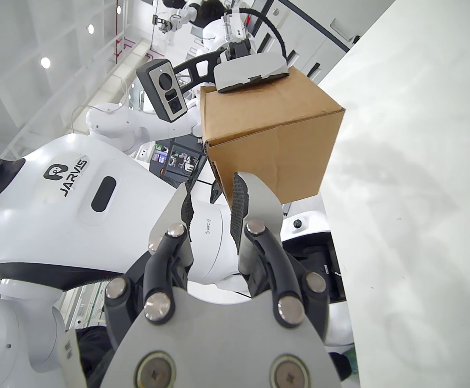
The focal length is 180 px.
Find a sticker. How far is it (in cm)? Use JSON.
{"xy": [59, 179], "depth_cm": 27.4}
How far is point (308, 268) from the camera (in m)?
0.869
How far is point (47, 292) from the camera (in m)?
0.273
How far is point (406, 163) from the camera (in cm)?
29.1
